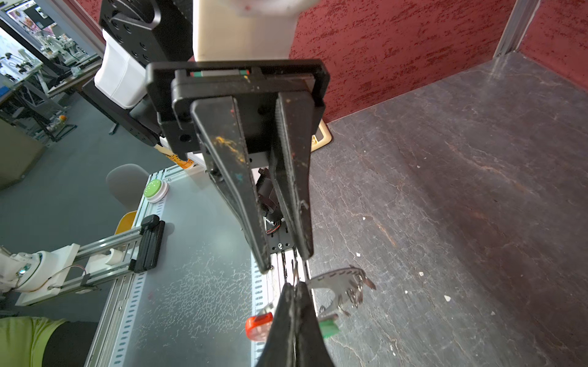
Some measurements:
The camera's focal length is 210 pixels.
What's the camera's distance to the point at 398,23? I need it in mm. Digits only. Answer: 547
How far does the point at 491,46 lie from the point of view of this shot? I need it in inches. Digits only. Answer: 24.8
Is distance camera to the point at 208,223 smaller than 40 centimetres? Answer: no
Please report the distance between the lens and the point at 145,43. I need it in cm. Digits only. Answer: 17.7
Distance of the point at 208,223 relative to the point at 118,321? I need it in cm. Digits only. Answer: 31.8
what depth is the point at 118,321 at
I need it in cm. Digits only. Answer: 54.3
